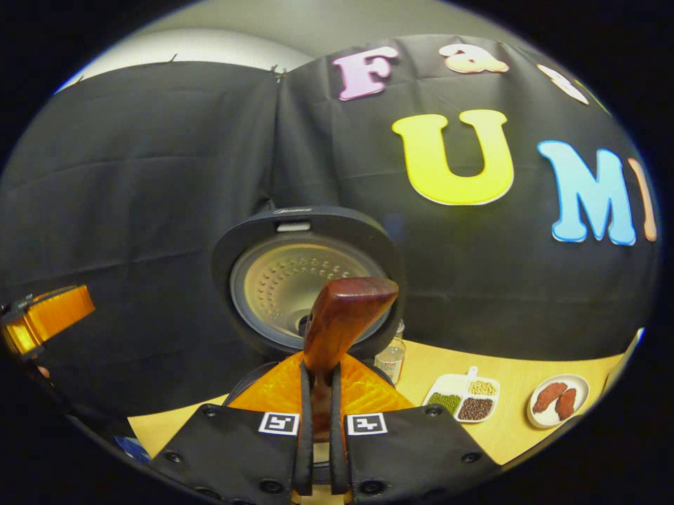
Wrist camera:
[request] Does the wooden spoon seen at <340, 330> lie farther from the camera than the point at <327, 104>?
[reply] no
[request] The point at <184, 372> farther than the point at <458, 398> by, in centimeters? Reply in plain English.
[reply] My estimate is 32.2 cm.
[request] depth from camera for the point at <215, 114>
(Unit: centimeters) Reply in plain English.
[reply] The depth is 73.4 cm.
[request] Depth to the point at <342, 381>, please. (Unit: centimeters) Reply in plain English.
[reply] 9.5 cm from the camera.
